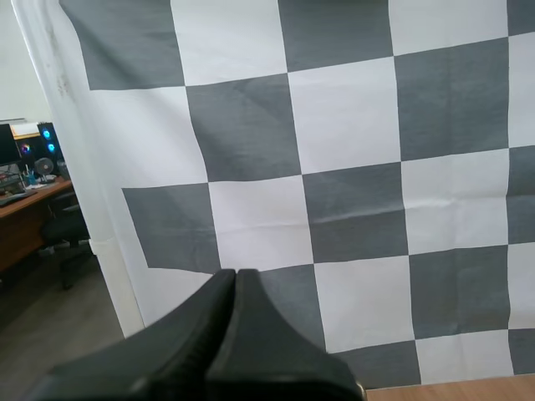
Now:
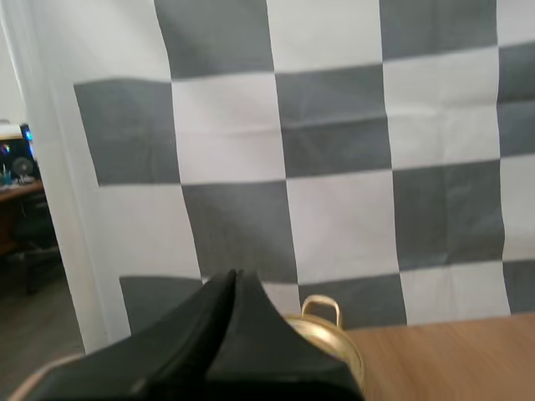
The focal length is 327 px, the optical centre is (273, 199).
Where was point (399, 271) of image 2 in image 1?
[415, 339]
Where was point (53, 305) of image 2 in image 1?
[88, 300]
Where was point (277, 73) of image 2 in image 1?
[304, 174]
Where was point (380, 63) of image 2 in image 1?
[399, 163]
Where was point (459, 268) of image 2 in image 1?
[468, 335]
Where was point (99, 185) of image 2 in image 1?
[149, 267]
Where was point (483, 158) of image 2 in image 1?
[492, 244]
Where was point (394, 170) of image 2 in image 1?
[410, 255]
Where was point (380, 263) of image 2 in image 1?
[397, 332]
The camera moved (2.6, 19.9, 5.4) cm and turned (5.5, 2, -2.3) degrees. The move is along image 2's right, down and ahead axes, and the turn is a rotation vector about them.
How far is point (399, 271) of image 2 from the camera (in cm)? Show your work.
Match in image 1: (415, 339)
Lens distortion: small
Corrected for the turn = (415, 339) rotated by (-5.5, -2, 2.3) degrees = (402, 381)
Shift in y = 381 − 271 = 110 px
Pixels from centre = 381 − 199 = 182 px
Depth = (focal length × move down − pixels from centre × move ahead) ÷ shift = (327 × 19.9 − 182 × 5.4) ÷ 110 = (6507.3 − 982.8) ÷ 110 = 5524.5 ÷ 110 = 50.2 cm
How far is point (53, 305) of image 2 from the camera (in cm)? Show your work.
Match in image 1: (88, 300)
Lens distortion: small
Corrected for the turn = (88, 300) rotated by (-5.5, -2, 2.3) degrees = (61, 330)
Shift in y = 330 − 305 = 25 px
Pixels from centre = 330 − 199 = 131 px
Depth = (focal length × move down − pixels from centre × move ahead) ÷ shift = (327 × 19.9 − 131 × 5.4) ÷ 25 = (6507.3 − 707.4) ÷ 25 = 5799.9 ÷ 25 = 232.0 cm
